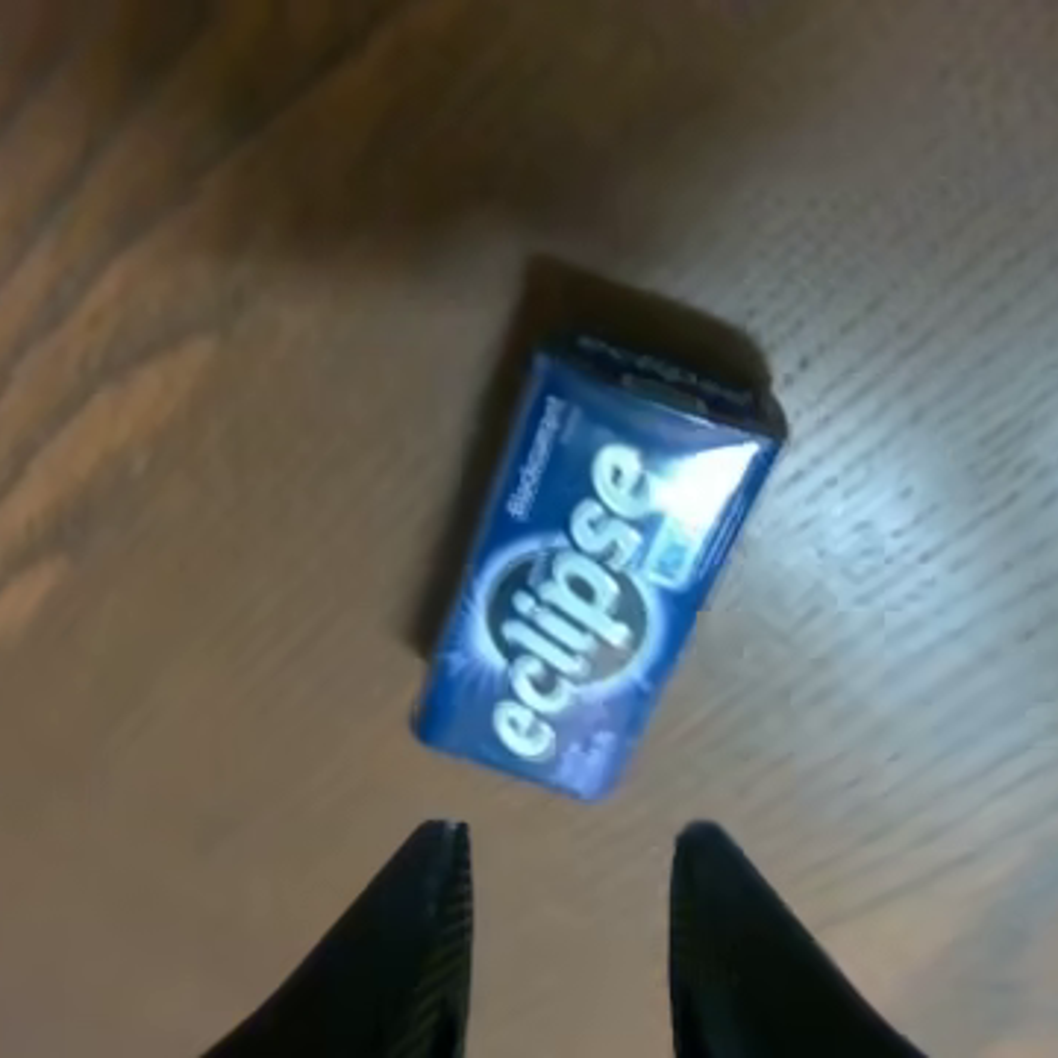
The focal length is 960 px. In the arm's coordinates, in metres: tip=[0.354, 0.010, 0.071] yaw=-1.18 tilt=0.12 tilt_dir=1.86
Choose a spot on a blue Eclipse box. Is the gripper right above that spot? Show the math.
Blue Eclipse box: pixel (645, 439)
Spot straight below the gripper: (604, 581)
Gap right in the picture ≈ 0.005 m
Gap up in the picture ≈ 0.024 m
Picture right, in the arm's axes = (cos(yaw), sin(yaw)) = (cos(-1.18), sin(-1.18)) = (0.381, -0.925)
Picture up, in the arm's axes = (-sin(yaw), cos(yaw)) = (0.925, 0.381)
Move = gap right · picture right + gap up · picture up = 0.005 · (0.381, -0.925) + 0.024 · (0.925, 0.381) = (0.024, 0.005) m
Target = tip + move = (0.354, 0.010) + (0.024, 0.005) = (0.378, 0.015) m
Length of the move = √(0.024² + 0.005²) = 0.025 m
Lined up (within 0.02 m)? 0.025 ≥ 0.02, so no
